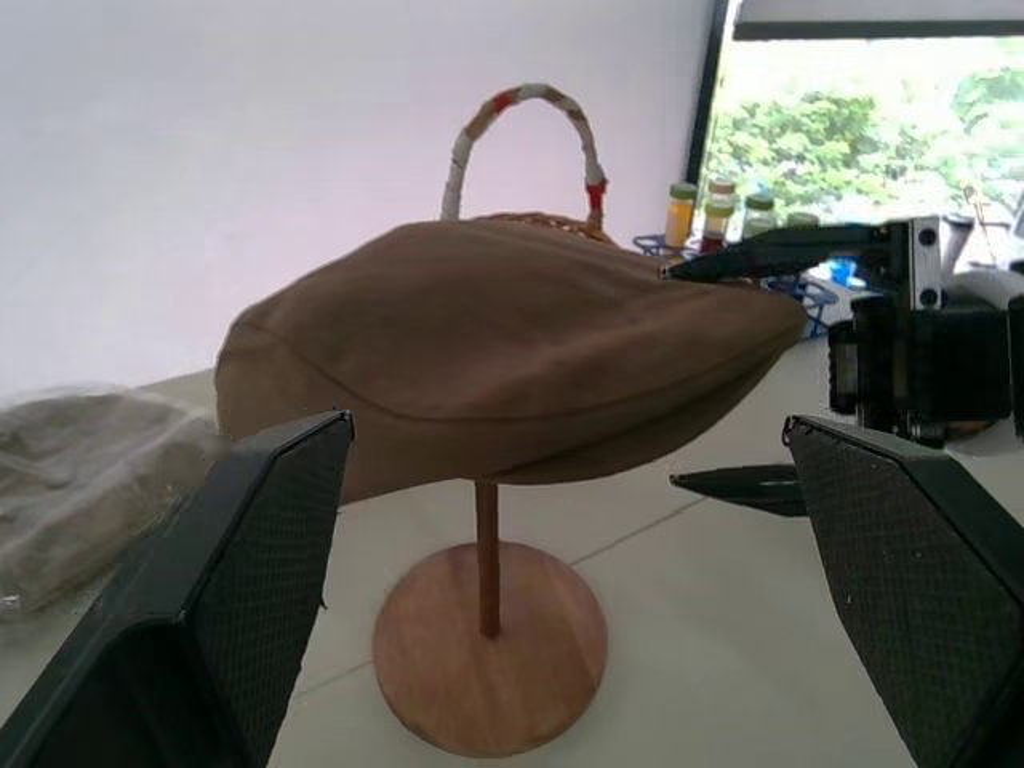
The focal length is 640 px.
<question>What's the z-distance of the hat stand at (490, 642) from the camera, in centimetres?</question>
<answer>About 36.7 centimetres.</answer>
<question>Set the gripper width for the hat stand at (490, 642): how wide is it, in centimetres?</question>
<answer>About 13.5 centimetres.</answer>
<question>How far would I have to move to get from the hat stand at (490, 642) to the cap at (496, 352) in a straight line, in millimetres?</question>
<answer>About 229 millimetres.</answer>
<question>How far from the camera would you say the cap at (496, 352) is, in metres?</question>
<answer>About 0.204 metres.</answer>
